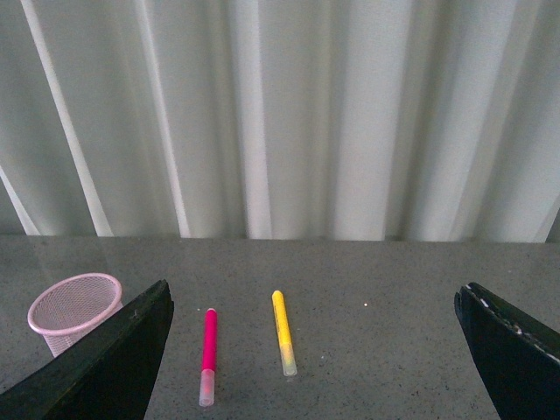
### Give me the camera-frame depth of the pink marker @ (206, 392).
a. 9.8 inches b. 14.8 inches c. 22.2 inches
b

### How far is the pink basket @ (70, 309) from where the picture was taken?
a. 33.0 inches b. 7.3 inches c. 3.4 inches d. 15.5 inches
d

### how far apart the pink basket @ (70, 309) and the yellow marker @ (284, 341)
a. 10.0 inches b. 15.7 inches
a

